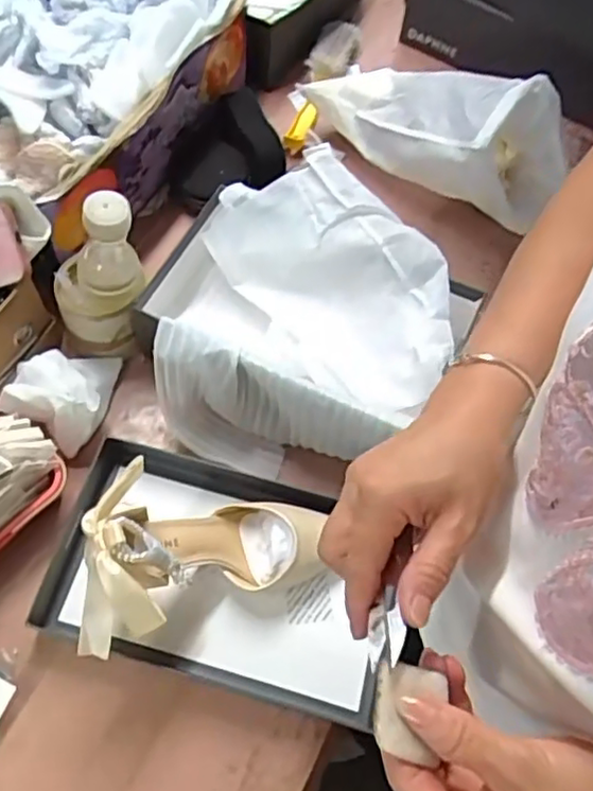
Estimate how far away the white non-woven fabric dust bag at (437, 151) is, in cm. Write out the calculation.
Edge pixels: (299, 87), (546, 202)
Real span: about 30.2 cm
Apparent span = sqrt((546 - 299)^2 + (202 - 87)^2) = 272 px
Focal length: about 680 px
Depth = focal length * real span / apparent span = 680 * 30.2 / 272 = 75.5 cm
